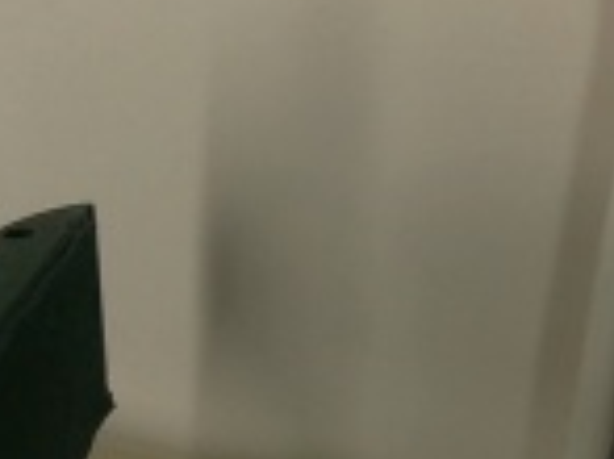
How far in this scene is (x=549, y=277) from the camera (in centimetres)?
11.0

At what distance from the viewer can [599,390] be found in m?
0.109

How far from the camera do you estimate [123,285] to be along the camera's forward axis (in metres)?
0.128

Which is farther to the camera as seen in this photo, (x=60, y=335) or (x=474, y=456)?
(x=474, y=456)

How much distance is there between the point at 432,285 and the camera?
0.377ft

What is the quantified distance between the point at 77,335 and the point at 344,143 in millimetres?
43

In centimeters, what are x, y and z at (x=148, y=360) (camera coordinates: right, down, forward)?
(-2.2, 1.9, 12.9)

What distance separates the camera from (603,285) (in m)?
0.108

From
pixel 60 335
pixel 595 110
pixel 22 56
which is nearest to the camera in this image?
pixel 60 335

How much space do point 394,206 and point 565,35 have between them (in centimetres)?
2.9

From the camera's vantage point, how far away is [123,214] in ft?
0.415

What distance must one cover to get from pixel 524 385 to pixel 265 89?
50mm

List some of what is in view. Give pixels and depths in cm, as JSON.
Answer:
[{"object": "phone case", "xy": [110, 181], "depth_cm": 12.6}]

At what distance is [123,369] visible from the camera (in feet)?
0.429

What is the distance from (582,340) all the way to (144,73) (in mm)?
66

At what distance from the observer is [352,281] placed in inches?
4.64

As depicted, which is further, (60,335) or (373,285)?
(373,285)

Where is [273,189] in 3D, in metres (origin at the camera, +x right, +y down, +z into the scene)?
(-0.004, -0.005, 0.119)
